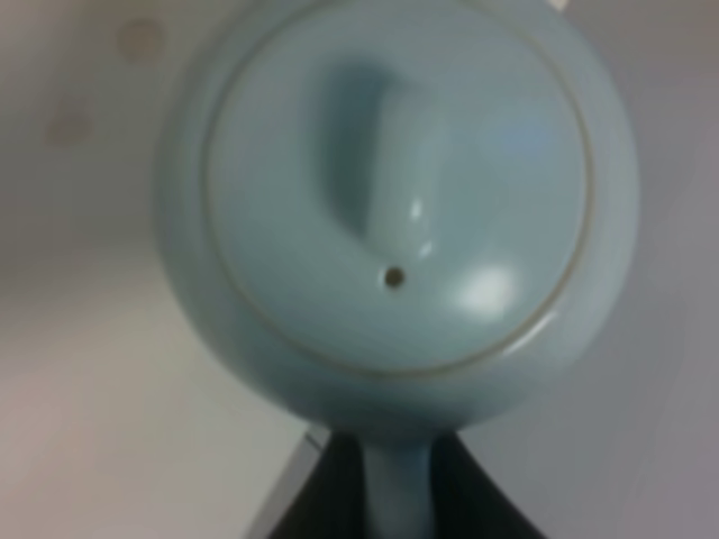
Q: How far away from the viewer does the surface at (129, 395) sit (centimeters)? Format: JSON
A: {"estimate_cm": 23.3}
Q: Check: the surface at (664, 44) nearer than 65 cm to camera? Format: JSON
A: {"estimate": true}
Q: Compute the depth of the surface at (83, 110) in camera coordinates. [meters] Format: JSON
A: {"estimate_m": 0.164}
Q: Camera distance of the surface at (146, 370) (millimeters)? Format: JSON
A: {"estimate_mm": 231}
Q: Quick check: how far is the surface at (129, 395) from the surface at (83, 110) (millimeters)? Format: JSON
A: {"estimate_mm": 107}
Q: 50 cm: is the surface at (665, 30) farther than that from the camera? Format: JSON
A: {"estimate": false}
